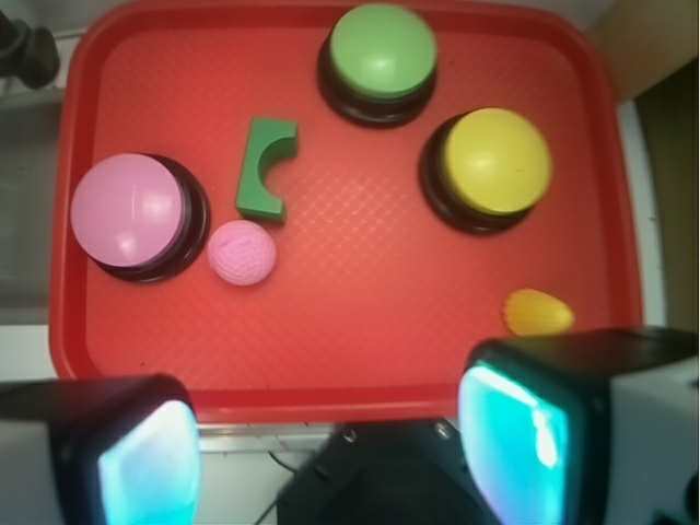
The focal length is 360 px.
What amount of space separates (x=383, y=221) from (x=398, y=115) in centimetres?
7.5

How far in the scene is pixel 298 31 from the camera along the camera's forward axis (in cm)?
26.3

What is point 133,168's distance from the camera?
0.705 feet

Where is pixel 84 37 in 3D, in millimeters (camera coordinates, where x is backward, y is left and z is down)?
(-244, 183, -170)

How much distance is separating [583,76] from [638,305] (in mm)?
185

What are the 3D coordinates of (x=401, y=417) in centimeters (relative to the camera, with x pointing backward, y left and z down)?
(-22.5, -4.4, 9.4)

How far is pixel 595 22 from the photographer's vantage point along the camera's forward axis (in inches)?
10.36

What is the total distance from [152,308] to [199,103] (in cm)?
14.9

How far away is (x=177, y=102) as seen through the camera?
0.253m

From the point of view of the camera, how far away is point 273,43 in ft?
0.857

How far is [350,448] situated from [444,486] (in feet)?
0.193

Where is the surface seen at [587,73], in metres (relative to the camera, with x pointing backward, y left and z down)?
(-0.268, -0.205, -0.155)

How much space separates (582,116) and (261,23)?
0.851ft

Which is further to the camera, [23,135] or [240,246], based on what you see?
[23,135]

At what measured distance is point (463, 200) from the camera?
0.750 feet

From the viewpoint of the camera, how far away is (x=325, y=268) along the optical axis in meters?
0.246

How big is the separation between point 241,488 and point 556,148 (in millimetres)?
340

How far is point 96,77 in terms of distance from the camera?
25.0 centimetres

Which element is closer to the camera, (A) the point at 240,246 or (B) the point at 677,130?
(A) the point at 240,246

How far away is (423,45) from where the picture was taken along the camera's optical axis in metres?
0.230
